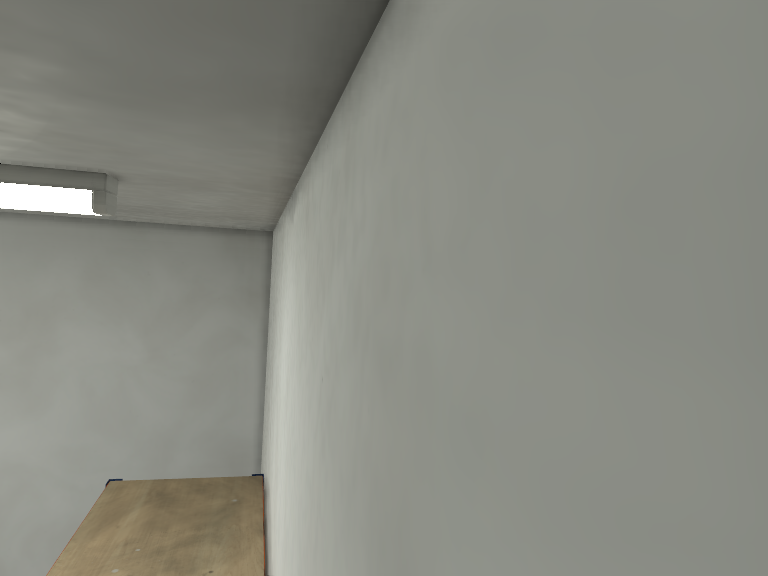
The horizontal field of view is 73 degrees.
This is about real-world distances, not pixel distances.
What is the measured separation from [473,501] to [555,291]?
0.062m

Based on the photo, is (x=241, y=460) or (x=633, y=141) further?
(x=241, y=460)

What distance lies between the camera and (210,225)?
201.6 centimetres

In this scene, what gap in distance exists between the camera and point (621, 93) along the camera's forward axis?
83mm

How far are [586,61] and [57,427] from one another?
2.385m

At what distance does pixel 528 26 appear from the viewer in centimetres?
11.4

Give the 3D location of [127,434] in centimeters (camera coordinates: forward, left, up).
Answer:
(207.0, 101.9, -58.2)

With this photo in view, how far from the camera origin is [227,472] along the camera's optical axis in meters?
2.169

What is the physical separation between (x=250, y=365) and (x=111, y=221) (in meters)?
0.780

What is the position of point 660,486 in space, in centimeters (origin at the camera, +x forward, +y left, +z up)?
(7.1, -3.8, -2.7)

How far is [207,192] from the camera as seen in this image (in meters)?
1.016

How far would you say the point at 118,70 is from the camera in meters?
0.367

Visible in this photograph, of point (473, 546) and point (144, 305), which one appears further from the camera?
point (144, 305)

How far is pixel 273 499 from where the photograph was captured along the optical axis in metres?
1.082

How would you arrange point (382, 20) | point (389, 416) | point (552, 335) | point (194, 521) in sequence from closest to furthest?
point (552, 335)
point (389, 416)
point (382, 20)
point (194, 521)

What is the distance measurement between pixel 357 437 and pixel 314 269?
0.272 metres

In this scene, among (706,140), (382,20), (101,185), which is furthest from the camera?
(101,185)

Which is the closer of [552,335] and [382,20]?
[552,335]

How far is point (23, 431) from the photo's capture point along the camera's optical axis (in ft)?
6.507

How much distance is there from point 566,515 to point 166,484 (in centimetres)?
169.3

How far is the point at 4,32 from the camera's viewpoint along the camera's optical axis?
31.4 cm

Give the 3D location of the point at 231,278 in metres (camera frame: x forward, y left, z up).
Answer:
(2.134, 0.624, 0.039)
